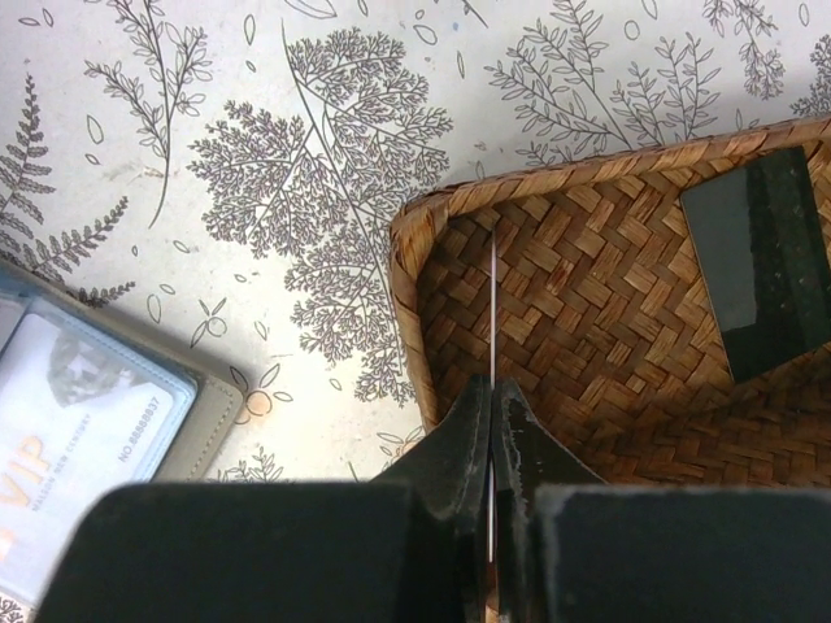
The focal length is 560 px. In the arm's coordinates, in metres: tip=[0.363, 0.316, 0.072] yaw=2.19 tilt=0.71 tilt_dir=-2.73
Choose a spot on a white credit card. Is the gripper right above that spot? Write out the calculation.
White credit card: at (72, 408)
Where the gripper would land: (465, 336)
Gap right in the image ~ -0.131 m
Gap up in the image ~ -0.017 m
Image right, in the arm's axes = (cos(yaw), sin(yaw)) = (cos(2.19), sin(2.19)) = (-0.580, 0.814)
Image up, in the arm's axes = (-sin(yaw), cos(yaw)) = (-0.814, -0.580)
Move = gap right * image right + gap up * image up = -0.131 * (-0.580, 0.814) + (-0.017) * (-0.814, -0.580) = (0.090, -0.097) m
Goal = tip + move = (0.363, 0.316) + (0.090, -0.097) = (0.453, 0.219) m
Distance to move = sqrt(0.090**2 + (-0.097)**2) = 0.132 m
Lined up (within 0.02 m)? 0.132 >= 0.02, so no
